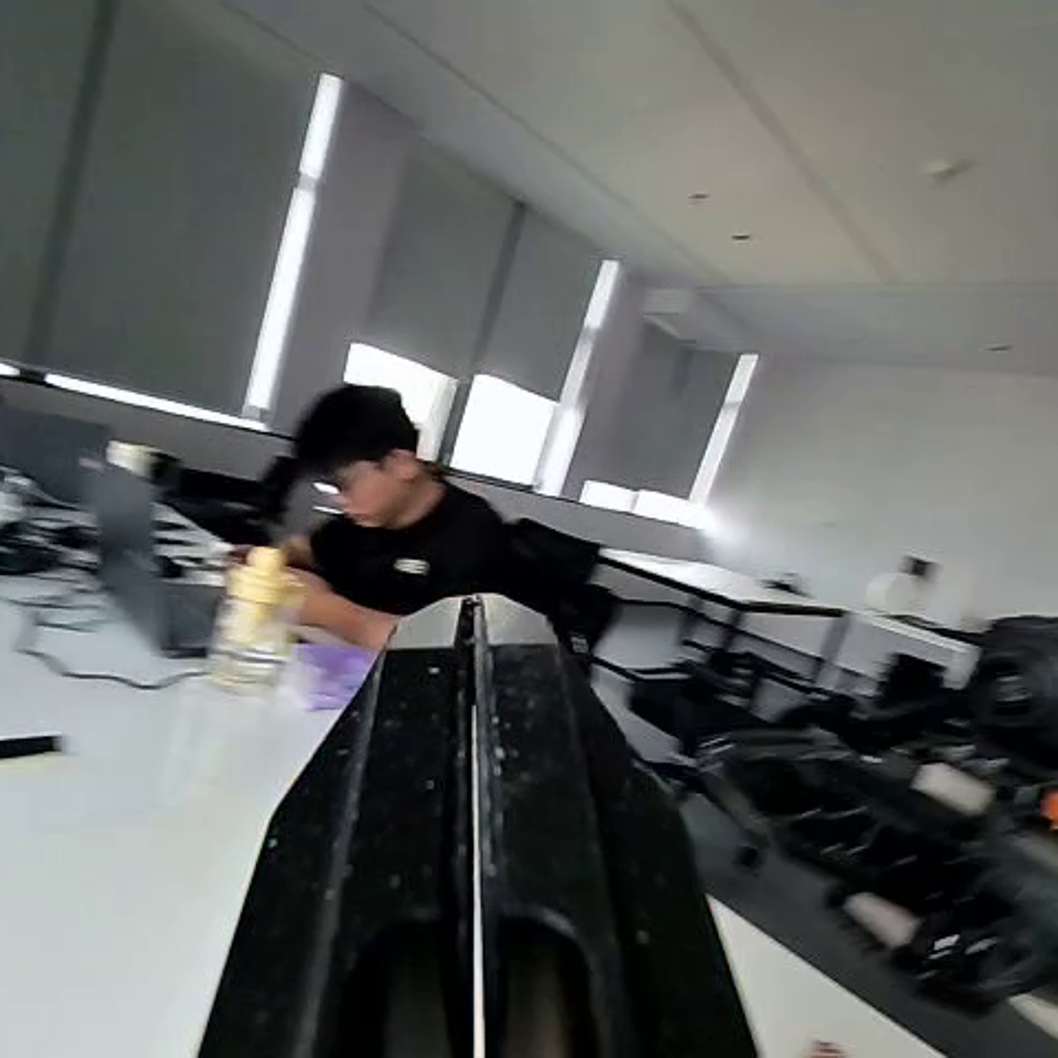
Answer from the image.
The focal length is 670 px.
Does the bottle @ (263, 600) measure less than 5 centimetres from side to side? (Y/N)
N
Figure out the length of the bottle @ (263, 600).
about 18.5 centimetres
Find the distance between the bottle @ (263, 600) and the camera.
about 84.3 centimetres
